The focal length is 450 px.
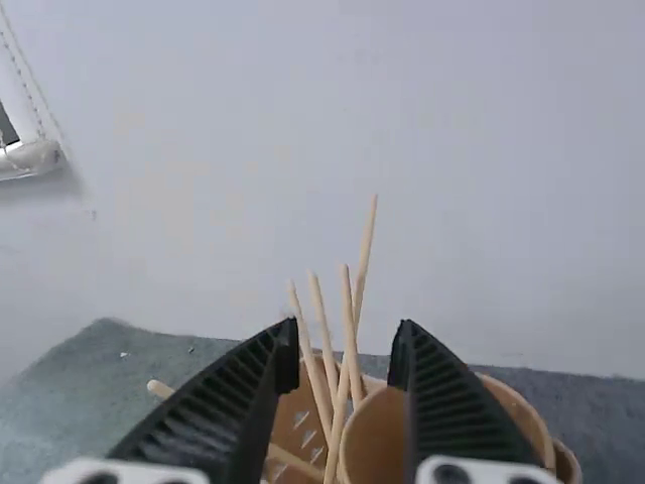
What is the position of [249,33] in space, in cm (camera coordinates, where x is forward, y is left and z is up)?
(35.3, 6.5, 16.2)

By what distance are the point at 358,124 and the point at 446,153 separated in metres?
0.07

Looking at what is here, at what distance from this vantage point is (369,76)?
34.1 cm

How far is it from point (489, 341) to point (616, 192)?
7.16 inches

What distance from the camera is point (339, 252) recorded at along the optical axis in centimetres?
44.6

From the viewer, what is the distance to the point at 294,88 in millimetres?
366

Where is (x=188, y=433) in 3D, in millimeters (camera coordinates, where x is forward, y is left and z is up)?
(81, 26, -34)

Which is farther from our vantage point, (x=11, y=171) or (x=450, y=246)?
(x=11, y=171)

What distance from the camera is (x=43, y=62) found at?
43.7cm

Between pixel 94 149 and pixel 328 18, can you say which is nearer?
pixel 328 18

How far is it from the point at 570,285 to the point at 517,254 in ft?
0.16

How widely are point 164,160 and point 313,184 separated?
0.521 ft

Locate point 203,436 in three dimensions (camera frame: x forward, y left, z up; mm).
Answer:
(81, 23, -34)

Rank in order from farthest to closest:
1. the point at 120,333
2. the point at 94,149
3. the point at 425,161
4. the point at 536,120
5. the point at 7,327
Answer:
the point at 7,327 > the point at 120,333 > the point at 94,149 > the point at 425,161 > the point at 536,120

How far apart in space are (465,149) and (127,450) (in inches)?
12.64

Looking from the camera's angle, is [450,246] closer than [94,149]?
Yes

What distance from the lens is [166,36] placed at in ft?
1.24

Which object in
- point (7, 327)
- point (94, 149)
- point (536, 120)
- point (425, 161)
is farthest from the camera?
point (7, 327)

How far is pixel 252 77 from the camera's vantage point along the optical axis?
14.71 inches

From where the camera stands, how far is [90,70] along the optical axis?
42.5 cm

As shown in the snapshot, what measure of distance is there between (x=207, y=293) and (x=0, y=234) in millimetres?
305

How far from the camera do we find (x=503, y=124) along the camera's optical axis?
1.080 ft

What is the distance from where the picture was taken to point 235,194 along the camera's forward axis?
454 mm
